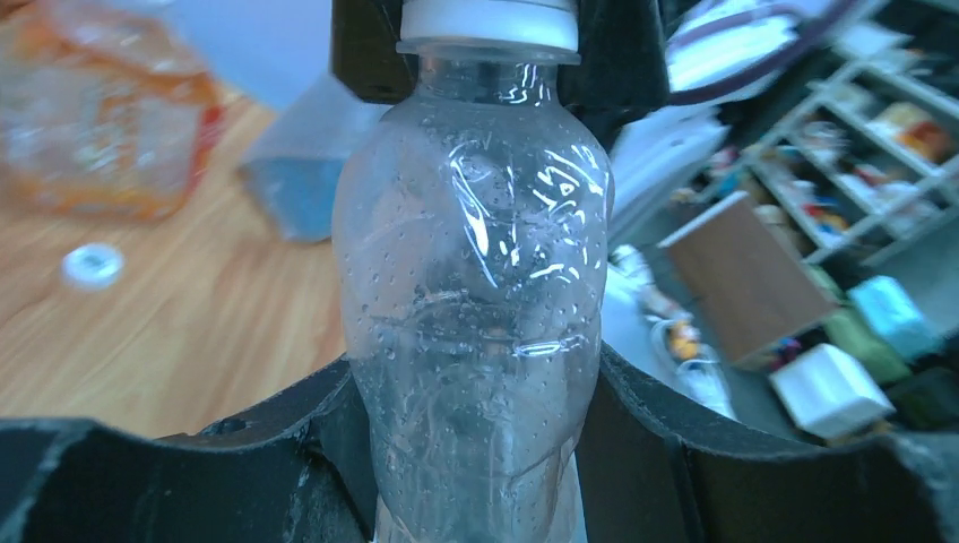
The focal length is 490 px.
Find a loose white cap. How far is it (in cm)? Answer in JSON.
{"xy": [92, 265], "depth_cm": 35.2}
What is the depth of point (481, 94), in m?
0.088
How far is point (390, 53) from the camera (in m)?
0.099
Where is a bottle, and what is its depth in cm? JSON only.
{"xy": [475, 259], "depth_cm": 8.3}
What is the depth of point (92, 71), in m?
0.293
